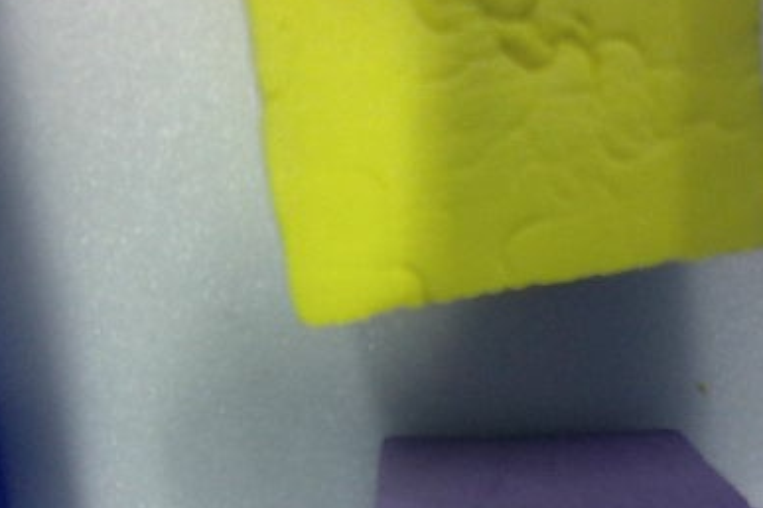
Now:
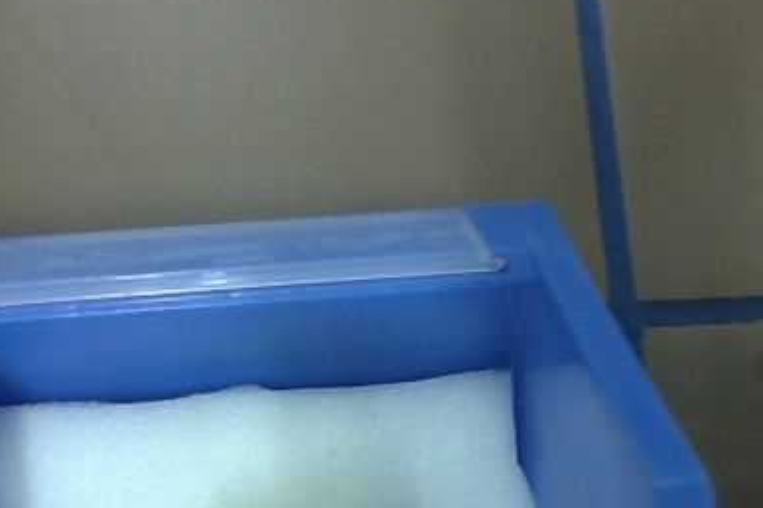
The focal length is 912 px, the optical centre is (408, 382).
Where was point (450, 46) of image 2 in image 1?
out of view
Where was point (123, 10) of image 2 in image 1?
out of view
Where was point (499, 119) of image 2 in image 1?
out of view
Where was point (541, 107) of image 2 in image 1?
out of view
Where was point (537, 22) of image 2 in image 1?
out of view
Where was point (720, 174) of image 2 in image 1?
out of view
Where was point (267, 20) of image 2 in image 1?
out of view
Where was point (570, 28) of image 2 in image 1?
out of view
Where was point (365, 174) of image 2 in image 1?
out of view
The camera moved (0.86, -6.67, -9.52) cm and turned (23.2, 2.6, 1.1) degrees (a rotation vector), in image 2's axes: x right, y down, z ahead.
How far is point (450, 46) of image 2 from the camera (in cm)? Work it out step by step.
Same point in image 1: out of view, so can't triangulate
Depth by eye ≈ 32.1 cm
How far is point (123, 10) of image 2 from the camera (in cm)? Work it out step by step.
Same point in image 1: out of view, so can't triangulate
Depth by eye ≈ 31.3 cm
